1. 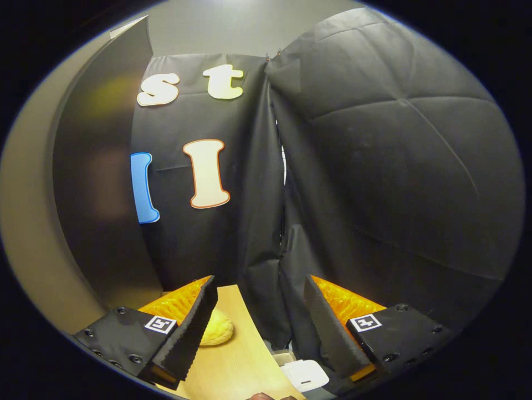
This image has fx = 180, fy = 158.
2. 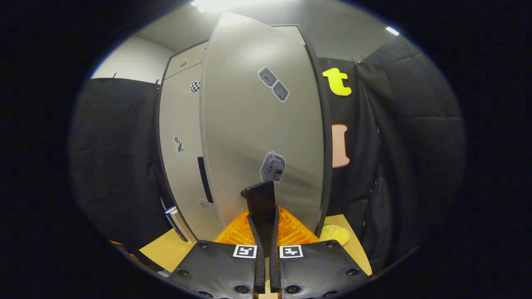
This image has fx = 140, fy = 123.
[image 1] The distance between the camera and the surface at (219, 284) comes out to 0.774 m.
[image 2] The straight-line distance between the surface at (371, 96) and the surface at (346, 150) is 0.509 m.
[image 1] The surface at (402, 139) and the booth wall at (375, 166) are 0.109 m apart.
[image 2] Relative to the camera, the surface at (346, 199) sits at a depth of 0.808 m.
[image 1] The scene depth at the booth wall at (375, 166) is 0.360 m.
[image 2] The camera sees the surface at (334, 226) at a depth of 0.556 m.
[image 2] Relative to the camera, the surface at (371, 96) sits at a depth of 0.644 m.
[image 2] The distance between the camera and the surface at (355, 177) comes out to 0.775 m.
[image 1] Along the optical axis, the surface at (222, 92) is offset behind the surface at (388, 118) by 0.377 m.
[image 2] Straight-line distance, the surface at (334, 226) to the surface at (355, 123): 0.750 m.
